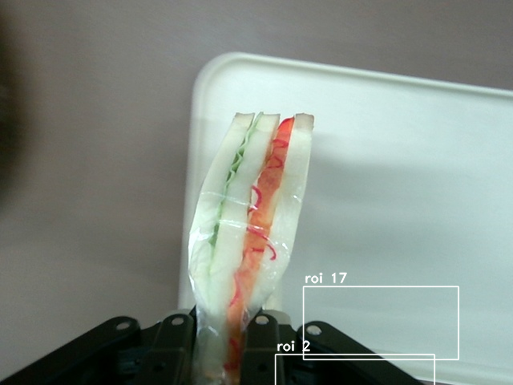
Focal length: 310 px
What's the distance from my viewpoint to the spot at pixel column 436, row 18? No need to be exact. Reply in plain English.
Depth: 0.22 m.

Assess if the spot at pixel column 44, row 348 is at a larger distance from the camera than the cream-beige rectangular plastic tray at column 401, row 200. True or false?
true

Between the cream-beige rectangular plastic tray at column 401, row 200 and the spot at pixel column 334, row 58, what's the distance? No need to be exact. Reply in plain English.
Estimated: 0.13 m.

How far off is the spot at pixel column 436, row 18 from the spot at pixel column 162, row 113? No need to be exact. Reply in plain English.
Approximately 0.22 m.

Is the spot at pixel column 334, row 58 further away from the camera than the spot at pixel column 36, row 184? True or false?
false

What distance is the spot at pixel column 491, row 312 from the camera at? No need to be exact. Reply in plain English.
It's about 0.29 m away.

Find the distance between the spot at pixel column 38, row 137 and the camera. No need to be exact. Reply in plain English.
Looks like 0.26 m.

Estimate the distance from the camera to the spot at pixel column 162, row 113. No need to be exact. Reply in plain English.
About 0.25 m from the camera.

